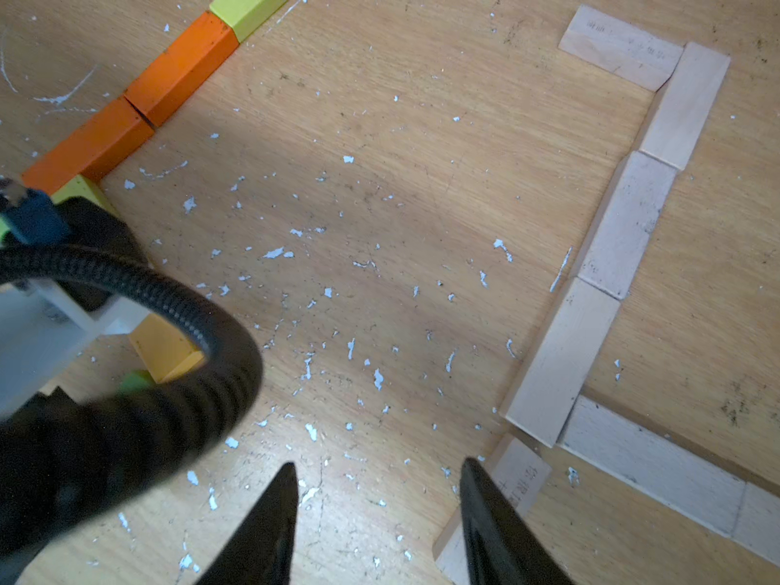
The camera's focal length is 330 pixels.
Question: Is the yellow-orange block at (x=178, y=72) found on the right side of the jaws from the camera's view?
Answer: no

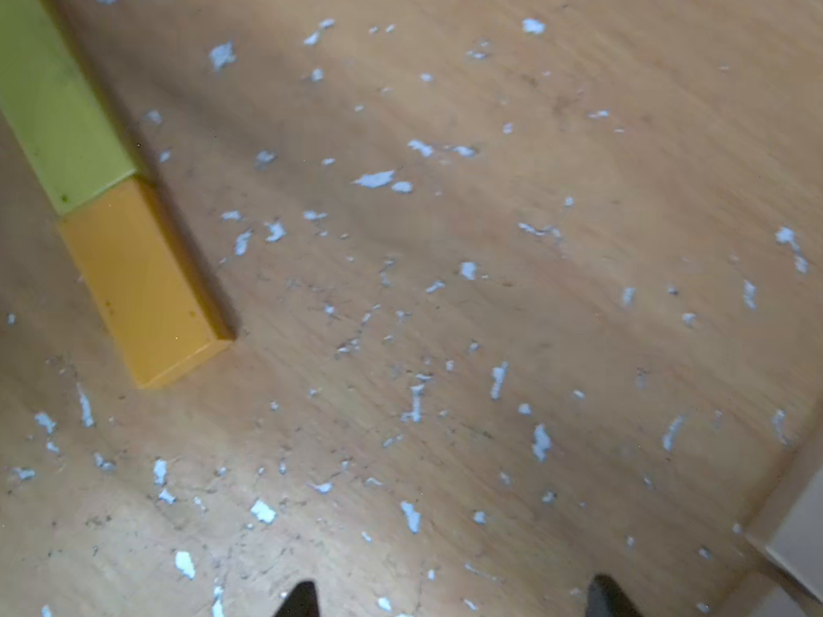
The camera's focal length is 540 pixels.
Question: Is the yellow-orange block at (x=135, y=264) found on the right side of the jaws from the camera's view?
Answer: no

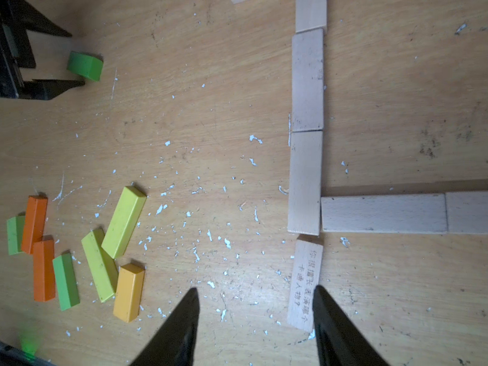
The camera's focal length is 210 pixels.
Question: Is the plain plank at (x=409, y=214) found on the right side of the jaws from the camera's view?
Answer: yes

